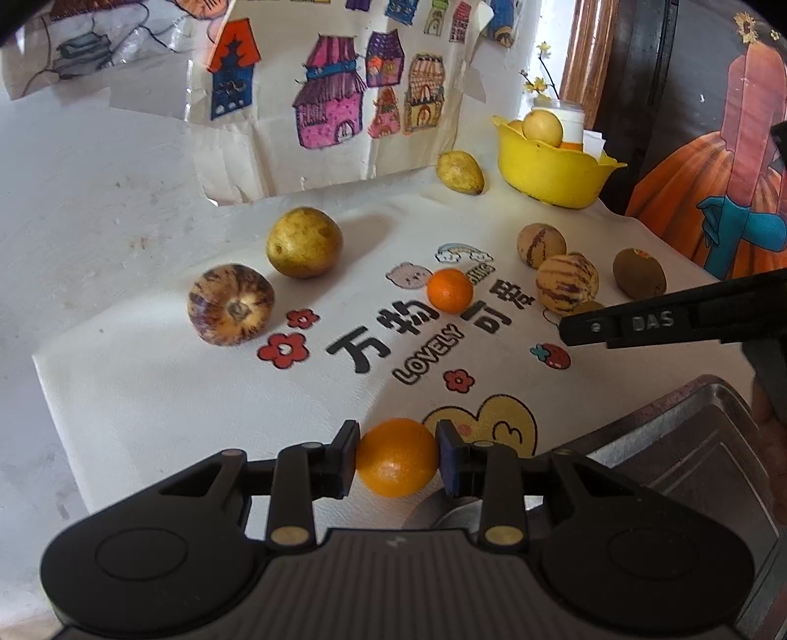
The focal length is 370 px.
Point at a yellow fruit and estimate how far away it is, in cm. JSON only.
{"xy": [304, 240], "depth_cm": 23.9}
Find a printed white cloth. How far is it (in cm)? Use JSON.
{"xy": [143, 400], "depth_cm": 17.0}
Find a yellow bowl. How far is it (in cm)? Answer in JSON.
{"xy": [569, 178], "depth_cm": 43.4}
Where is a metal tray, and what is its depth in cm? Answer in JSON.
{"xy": [684, 445], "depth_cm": 18.7}
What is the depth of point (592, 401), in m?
0.217
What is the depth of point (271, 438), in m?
0.171
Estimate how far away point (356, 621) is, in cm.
4.0
